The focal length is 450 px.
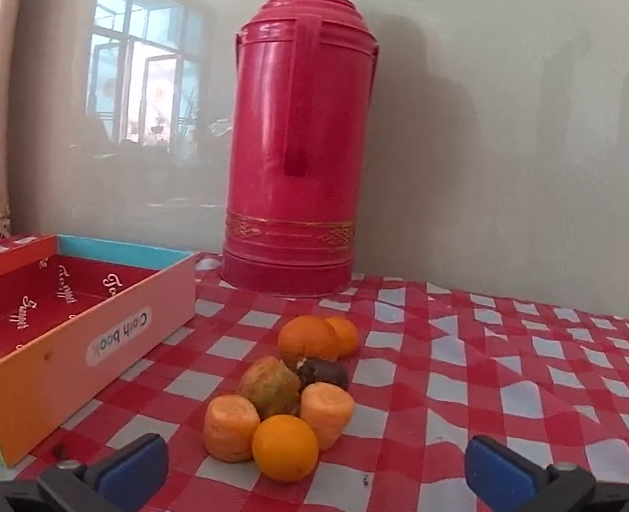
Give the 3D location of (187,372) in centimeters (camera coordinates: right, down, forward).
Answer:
(-8.9, 7.9, 30.4)

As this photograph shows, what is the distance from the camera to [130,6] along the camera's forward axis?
61.3 cm

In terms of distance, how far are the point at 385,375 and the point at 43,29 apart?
812 millimetres

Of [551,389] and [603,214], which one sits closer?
[551,389]

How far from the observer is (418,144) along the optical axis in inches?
22.36

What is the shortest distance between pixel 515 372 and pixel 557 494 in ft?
0.990

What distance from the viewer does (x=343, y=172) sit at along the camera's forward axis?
1.553 feet

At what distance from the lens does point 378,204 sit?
59.4cm

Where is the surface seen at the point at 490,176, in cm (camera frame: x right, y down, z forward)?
(22.3, -10.7, 55.4)

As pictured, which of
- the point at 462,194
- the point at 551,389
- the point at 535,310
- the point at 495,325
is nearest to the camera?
the point at 551,389

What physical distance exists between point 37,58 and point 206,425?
30.52 inches

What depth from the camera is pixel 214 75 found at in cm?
60.8

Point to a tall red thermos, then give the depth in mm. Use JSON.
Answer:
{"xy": [302, 138], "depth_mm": 423}

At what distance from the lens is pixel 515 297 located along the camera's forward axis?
0.572m

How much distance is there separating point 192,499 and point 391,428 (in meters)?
0.125

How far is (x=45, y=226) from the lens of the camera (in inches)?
28.40

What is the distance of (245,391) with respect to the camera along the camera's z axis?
241 mm

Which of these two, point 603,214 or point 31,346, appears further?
point 603,214

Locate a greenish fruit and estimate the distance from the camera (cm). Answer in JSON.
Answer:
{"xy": [269, 386], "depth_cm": 24.0}
